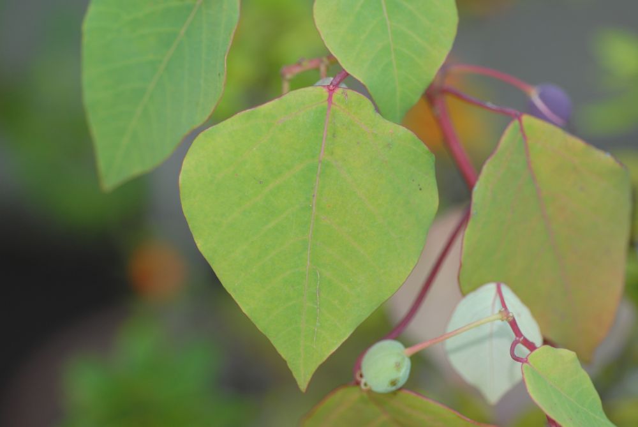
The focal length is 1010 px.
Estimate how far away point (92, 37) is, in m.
0.16
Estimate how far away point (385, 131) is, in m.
0.14
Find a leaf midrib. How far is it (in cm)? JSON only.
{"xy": [310, 239], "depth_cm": 14.4}
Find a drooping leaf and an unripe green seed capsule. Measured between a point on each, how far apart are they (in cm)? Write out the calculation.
Drooping leaf: at (308, 214), depth ≈ 14.4 cm
Unripe green seed capsule: at (385, 366), depth ≈ 15.8 cm
Offset in the image plane ≈ 2.7 cm
Depth offset = 15.8 - 14.4 = 1.4 cm
Straight-line distance = √(offset in the image plane² + depth offset²) = √(2.7² + 1.4²) = 3.0 cm
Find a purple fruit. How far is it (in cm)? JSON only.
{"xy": [551, 104], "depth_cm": 18.6}
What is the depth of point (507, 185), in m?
0.16
